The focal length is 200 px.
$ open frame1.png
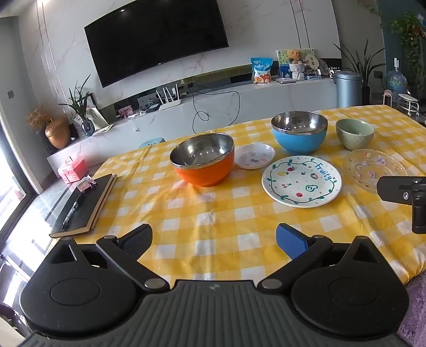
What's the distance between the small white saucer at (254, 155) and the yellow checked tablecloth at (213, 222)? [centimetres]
~19.8 cm
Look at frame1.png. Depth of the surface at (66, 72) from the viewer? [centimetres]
~143.5 cm
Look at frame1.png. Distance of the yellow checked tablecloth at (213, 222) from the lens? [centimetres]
~31.0 cm
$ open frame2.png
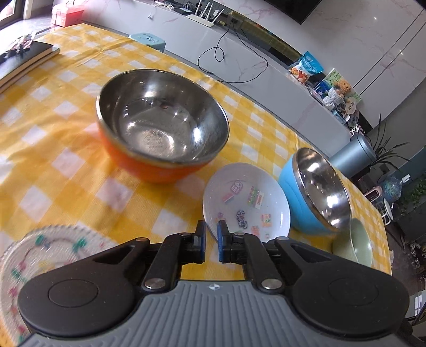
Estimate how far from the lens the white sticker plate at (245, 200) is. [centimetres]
~19.9 cm
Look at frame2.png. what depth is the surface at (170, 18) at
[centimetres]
~103.5 cm
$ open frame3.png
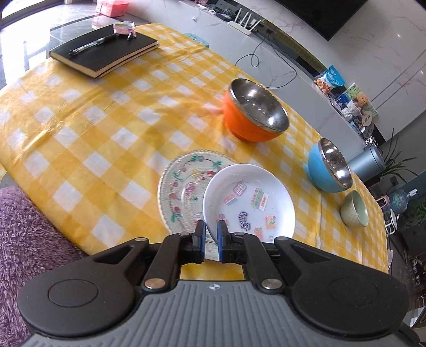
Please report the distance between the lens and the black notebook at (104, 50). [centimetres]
~27.4 cm
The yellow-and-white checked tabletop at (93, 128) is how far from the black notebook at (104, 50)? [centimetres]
~18.3 cm
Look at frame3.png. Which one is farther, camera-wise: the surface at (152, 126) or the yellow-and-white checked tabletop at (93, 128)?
the surface at (152, 126)
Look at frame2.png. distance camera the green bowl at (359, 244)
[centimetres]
~27.9 cm
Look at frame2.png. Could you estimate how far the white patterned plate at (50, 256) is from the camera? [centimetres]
~10.7 cm
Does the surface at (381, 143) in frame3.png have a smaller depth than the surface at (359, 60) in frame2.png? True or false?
false
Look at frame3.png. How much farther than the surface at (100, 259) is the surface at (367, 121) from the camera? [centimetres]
~129.9 cm
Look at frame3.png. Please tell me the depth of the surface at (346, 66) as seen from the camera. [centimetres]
~120.7 cm
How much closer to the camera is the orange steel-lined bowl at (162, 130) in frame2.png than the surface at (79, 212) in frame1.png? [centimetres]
19.0 cm
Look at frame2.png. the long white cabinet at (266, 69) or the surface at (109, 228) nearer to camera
the surface at (109, 228)
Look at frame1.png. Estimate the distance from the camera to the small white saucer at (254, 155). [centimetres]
~43.9 cm
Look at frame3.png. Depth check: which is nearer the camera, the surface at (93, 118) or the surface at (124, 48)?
the surface at (93, 118)
